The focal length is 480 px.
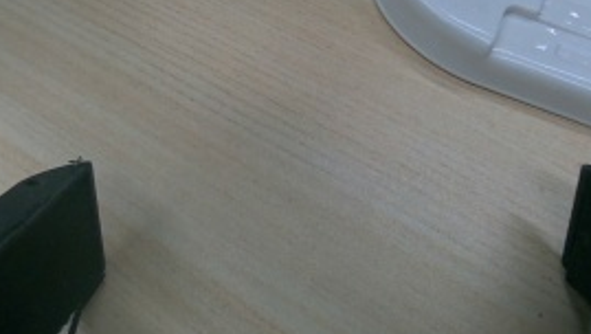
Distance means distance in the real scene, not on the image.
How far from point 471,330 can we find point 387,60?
0.06m

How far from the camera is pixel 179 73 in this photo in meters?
0.12

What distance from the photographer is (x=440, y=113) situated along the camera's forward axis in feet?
0.37

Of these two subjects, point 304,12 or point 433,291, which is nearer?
point 433,291

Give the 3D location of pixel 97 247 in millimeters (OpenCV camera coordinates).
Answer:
(-33, 13, 80)

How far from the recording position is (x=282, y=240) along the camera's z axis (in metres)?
0.10

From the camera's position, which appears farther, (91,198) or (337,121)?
(337,121)

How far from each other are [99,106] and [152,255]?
40 millimetres

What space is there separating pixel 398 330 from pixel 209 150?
0.178 feet

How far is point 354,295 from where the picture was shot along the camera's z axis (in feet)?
0.31

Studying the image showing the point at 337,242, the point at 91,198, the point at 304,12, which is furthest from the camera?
the point at 304,12

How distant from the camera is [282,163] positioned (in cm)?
10.6

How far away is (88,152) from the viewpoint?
0.11 m

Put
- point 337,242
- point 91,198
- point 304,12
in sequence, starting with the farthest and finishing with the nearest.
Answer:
1. point 304,12
2. point 337,242
3. point 91,198

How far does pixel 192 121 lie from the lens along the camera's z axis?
0.11m

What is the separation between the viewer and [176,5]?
0.410ft

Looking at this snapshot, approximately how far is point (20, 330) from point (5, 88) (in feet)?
0.24

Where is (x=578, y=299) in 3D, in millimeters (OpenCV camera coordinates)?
(55, 26, 95)

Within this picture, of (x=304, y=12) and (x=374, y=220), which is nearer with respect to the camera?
(x=374, y=220)

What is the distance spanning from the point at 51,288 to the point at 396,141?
0.243 ft

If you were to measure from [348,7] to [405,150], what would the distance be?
44 millimetres

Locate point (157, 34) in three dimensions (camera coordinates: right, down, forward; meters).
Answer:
(-0.036, -0.034, 0.121)

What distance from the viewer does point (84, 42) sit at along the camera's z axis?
0.393ft
